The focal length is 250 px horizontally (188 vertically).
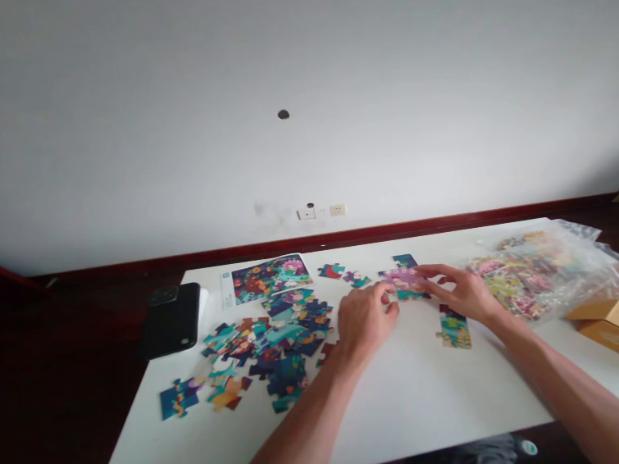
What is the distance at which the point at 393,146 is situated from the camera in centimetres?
137.1

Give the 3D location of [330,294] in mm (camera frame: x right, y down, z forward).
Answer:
(43, 160, 480)

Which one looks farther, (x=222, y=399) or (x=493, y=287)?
(x=493, y=287)

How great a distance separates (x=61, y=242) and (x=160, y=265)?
52.9 cm

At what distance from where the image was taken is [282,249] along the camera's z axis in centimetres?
168.1

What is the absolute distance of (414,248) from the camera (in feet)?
1.815

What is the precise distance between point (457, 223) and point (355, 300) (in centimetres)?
175.1

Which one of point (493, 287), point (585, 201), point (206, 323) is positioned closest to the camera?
point (493, 287)

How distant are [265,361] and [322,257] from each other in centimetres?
28.3

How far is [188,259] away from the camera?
1.724 metres

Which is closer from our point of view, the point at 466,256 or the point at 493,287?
the point at 493,287

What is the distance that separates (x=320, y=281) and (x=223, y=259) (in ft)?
4.614

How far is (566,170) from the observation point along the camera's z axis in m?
1.372

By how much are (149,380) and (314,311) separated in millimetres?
279

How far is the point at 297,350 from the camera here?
15.51 inches

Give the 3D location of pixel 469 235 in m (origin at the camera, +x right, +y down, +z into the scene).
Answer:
(0.378, 0.012, 0.543)

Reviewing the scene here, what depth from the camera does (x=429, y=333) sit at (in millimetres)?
372

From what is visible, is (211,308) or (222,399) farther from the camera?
(211,308)

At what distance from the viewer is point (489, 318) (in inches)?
12.48

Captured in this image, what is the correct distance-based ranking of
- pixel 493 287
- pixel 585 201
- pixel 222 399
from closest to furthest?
pixel 222 399, pixel 493 287, pixel 585 201

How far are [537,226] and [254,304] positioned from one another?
2.130 ft

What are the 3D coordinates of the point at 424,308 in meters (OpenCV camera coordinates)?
(0.205, 0.179, 0.411)

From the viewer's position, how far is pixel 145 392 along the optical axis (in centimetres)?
39.8
